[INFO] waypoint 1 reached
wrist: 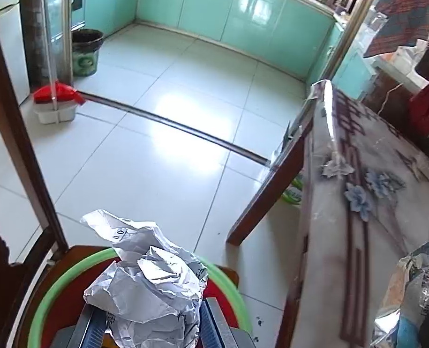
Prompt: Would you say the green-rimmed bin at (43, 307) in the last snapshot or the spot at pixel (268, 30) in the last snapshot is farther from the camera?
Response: the spot at pixel (268, 30) in the last snapshot

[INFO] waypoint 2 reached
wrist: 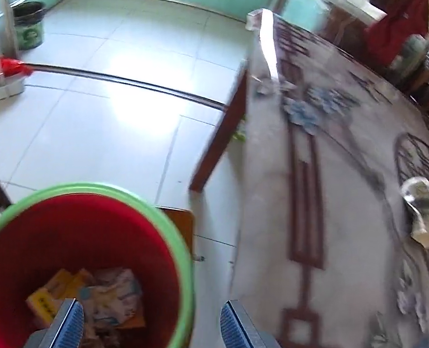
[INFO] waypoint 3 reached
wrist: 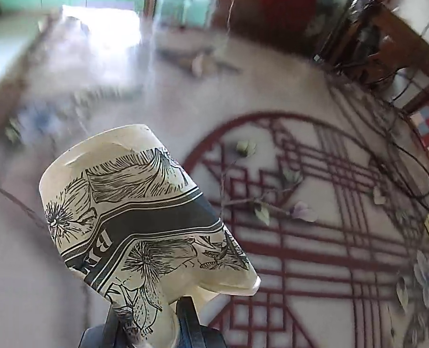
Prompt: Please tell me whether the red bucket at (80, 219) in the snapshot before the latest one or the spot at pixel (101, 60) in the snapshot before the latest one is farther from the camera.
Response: the spot at pixel (101, 60) in the snapshot before the latest one

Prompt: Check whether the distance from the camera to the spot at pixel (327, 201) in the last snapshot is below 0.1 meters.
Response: no

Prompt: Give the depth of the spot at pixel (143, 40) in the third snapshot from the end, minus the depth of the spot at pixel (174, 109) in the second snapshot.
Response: 0.81 meters

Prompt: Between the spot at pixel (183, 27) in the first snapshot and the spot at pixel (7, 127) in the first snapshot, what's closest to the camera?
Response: the spot at pixel (7, 127) in the first snapshot

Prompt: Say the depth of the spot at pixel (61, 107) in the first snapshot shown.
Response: 1.26 meters

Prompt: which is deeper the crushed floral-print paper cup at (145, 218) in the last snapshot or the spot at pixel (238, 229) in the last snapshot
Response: the spot at pixel (238, 229) in the last snapshot

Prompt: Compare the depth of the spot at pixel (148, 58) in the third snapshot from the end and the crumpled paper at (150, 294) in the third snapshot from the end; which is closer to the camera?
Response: the crumpled paper at (150, 294) in the third snapshot from the end

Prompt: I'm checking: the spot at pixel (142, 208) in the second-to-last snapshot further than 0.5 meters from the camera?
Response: no

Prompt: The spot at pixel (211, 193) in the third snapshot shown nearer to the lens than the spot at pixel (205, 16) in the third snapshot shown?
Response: yes

